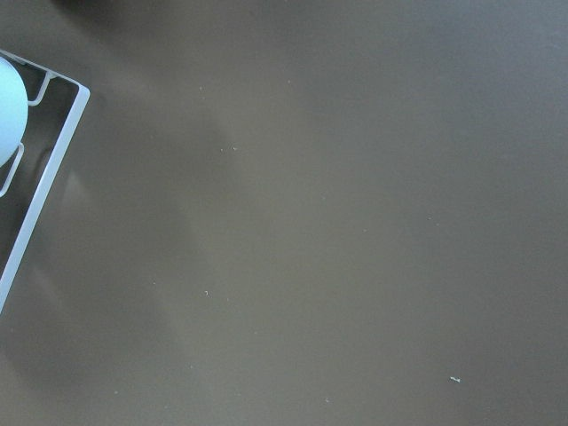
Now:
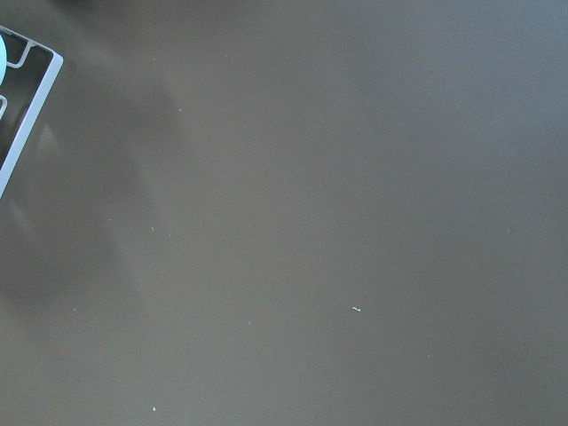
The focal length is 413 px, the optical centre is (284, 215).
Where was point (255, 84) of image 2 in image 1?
[323, 114]
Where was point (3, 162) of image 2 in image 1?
[22, 221]
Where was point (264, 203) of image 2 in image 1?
[340, 257]
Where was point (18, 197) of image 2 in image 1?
[42, 260]
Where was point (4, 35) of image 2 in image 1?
[17, 65]
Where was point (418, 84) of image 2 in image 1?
[520, 108]
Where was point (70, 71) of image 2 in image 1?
[98, 105]
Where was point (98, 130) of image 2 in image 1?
[136, 176]
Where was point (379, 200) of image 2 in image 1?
[477, 248]
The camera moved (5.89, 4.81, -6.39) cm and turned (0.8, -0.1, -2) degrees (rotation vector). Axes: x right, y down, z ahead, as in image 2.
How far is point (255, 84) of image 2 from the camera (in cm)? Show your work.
In image 1: (323, 114)
Lens distortion: small
Corrected for the turn = (323, 114) rotated by (-0.8, 0.1, 2) degrees = (327, 122)
Disparity in x = 327 − 255 = 72 px
Pixels from centre = 327 − 284 = 43 px
Depth = (focal length × move right − pixels from centre × move ahead) ÷ disparity = (413 × 5.89 − 43 × (-6.39)) ÷ 72 = (2432.57 − (-274.77)) ÷ 72 = 2707.34 ÷ 72 = 37.6 cm
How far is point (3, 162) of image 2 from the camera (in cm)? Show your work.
In image 1: (22, 221)
Lens distortion: small
Corrected for the turn = (22, 221) rotated by (-0.8, 0.1, 2) degrees = (23, 218)
Disparity in y = 218 − 162 = 56 px
Pixels from centre = 218 − 215 = 3 px
Depth = (focal length × move down − pixels from centre × move ahead) ÷ disparity = (413 × 4.81 − 3 × (-6.39)) ÷ 56 = (1986.53 − (-19.17)) ÷ 56 = 2005.7 ÷ 56 = 35.8 cm
